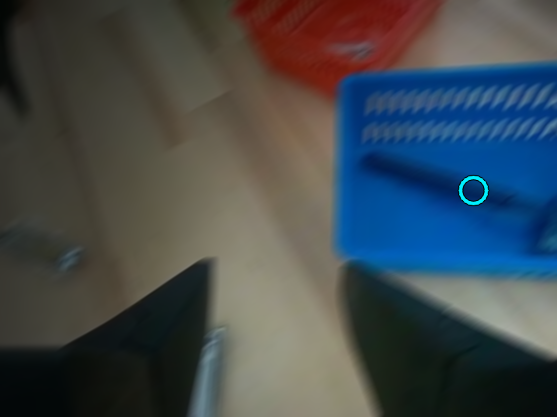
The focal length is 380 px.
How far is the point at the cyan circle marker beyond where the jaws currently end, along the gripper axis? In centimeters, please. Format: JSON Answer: {"result_cm": 11.3}
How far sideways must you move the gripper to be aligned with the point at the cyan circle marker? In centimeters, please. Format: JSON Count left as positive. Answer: {"left_cm": -12.1}
